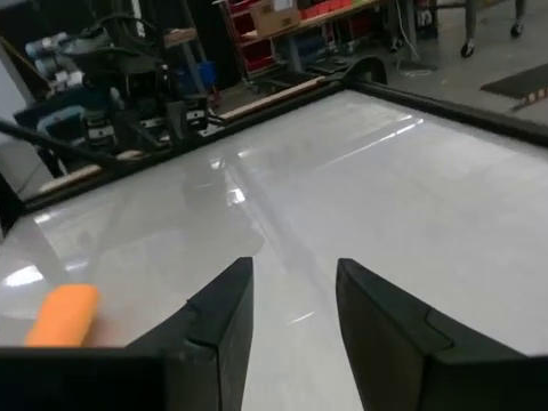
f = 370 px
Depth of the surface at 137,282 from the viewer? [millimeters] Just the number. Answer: 415
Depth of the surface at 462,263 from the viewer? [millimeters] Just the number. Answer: 306
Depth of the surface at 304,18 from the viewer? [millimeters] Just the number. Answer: 3188
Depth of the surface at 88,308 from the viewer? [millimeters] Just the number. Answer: 351
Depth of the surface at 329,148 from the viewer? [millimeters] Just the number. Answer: 571
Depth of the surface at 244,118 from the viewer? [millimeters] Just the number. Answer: 790
